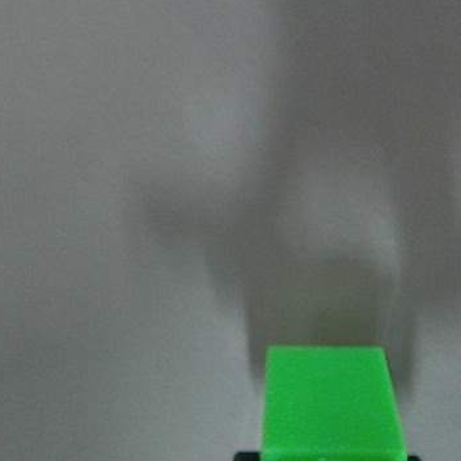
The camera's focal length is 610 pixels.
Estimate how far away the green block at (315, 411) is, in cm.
13.5
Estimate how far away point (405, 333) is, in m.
0.17
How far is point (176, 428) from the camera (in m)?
0.19
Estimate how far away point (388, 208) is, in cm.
16.2
